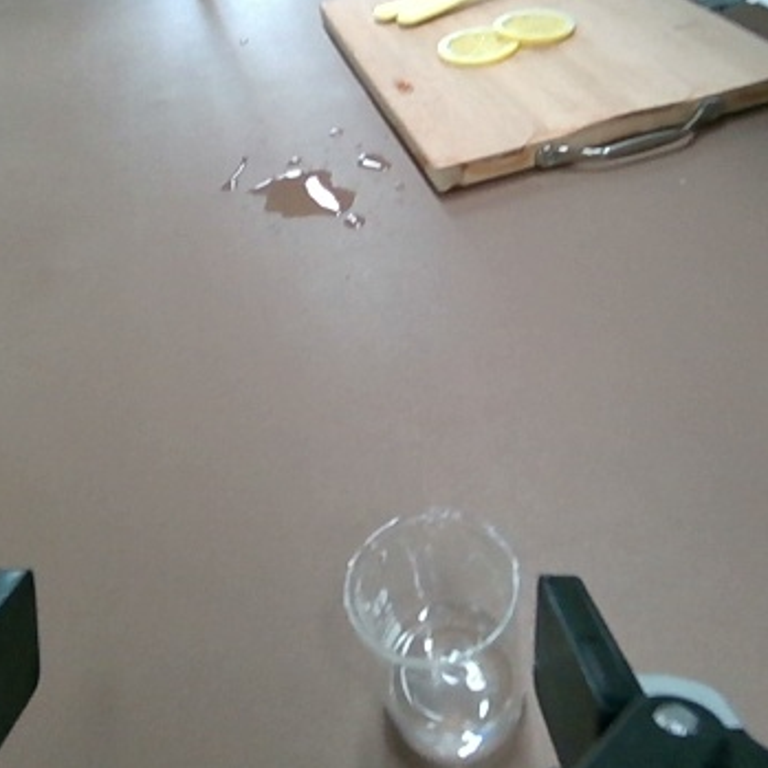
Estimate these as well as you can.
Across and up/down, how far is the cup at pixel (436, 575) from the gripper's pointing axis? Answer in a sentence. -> It's 42 mm right and 57 mm down.
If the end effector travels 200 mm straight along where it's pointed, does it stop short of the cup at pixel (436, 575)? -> no
